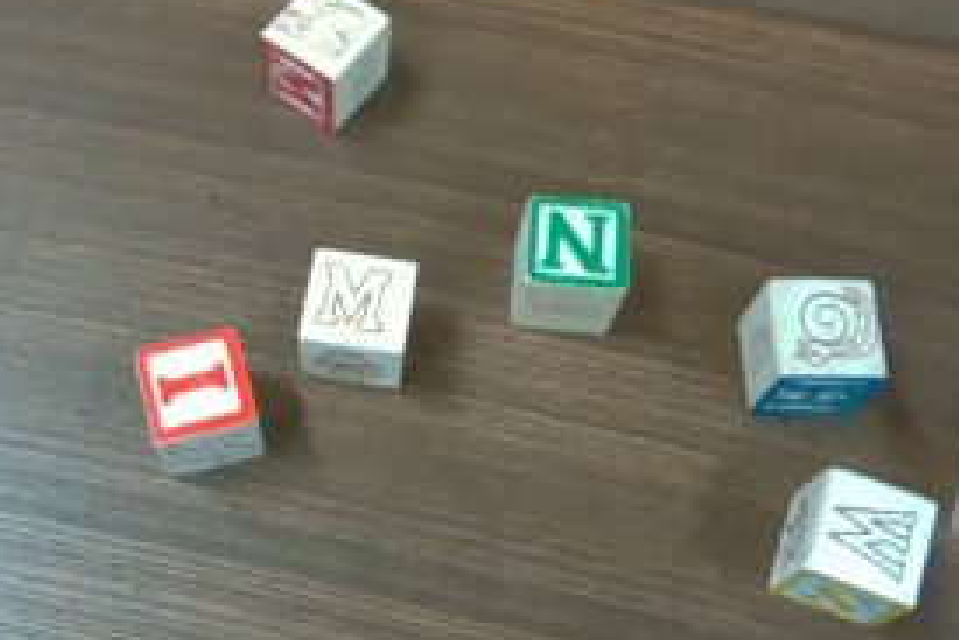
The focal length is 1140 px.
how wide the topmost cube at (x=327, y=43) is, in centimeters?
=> 3.8 centimeters
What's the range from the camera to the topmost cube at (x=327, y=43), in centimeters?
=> 35.9 centimeters
